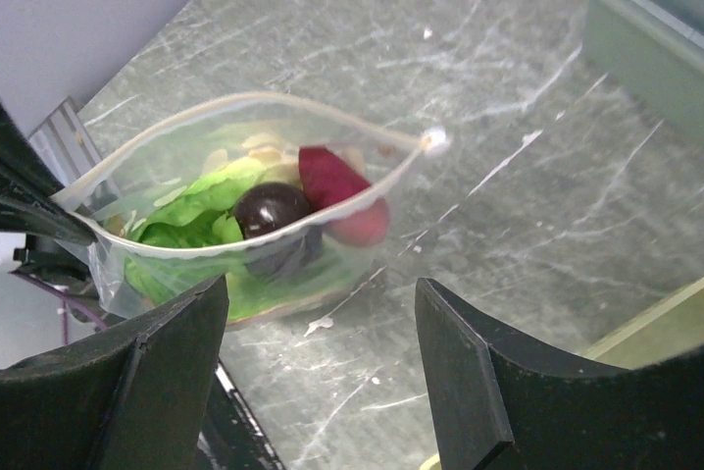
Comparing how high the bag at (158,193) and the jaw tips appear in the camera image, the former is higher.
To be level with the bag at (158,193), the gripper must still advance 9.8 centimeters.
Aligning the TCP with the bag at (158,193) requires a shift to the left.
